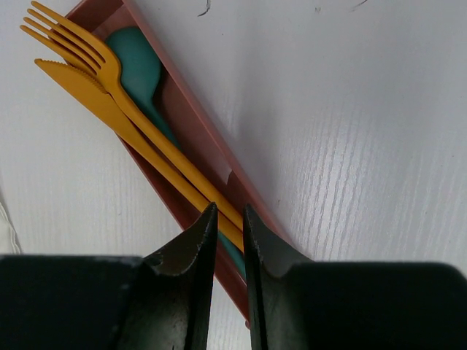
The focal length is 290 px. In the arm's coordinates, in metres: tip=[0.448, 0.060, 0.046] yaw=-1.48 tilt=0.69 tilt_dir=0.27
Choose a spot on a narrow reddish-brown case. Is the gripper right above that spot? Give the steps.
Narrow reddish-brown case: at (205, 147)
Spot straight below the gripper: (236, 195)
Error right in the picture ~ -0.018 m
Error up in the picture ~ 0.029 m
Picture right, in the arm's axes = (cos(yaw), sin(yaw)) = (cos(-1.48), sin(-1.48)) = (0.091, -0.996)
Picture up, in the arm's axes = (-sin(yaw), cos(yaw)) = (0.996, 0.091)
Move = error right * picture right + error up * picture up = -0.018 * (0.091, -0.996) + 0.029 * (0.996, 0.091) = (0.027, 0.021) m
Target = tip + move = (0.448, 0.060) + (0.027, 0.021) = (0.475, 0.081) m
Length of the move = sqrt(0.027**2 + 0.021**2) = 0.034 m
Lined up (within 0.02 m)? 0.034 >= 0.02, so no
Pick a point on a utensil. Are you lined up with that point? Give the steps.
Utensil: at (82, 87)
Spot straight below the gripper: (236, 195)
Error right in the picture ~ -0.079 m
Error up in the picture ~ 0.061 m
Picture right, in the arm's axes = (cos(yaw), sin(yaw)) = (cos(-1.48), sin(-1.48)) = (0.091, -0.996)
Picture up, in the arm's axes = (-sin(yaw), cos(yaw)) = (0.996, 0.091)
Move = error right * picture right + error up * picture up = -0.079 * (0.091, -0.996) + 0.061 * (0.996, 0.091) = (0.054, 0.084) m
Target = tip + move = (0.448, 0.060) + (0.054, 0.084) = (0.502, 0.144) m
Length of the move = sqrt(0.054**2 + 0.084**2) = 0.100 m
Lined up (within 0.02 m)? 0.100 >= 0.02, so no
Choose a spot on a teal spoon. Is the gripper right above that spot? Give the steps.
Teal spoon: at (141, 65)
Spot straight below the gripper: (236, 195)
Error right in the picture ~ -0.050 m
Error up in the picture ~ 0.074 m
Picture right, in the arm's axes = (cos(yaw), sin(yaw)) = (cos(-1.48), sin(-1.48)) = (0.091, -0.996)
Picture up, in the arm's axes = (-sin(yaw), cos(yaw)) = (0.996, 0.091)
Move = error right * picture right + error up * picture up = -0.050 * (0.091, -0.996) + 0.074 * (0.996, 0.091) = (0.069, 0.057) m
Target = tip + move = (0.448, 0.060) + (0.069, 0.057) = (0.517, 0.117) m
Length of the move = sqrt(0.069**2 + 0.057**2) = 0.089 m
Lined up (within 0.02 m)? 0.089 >= 0.02, so no
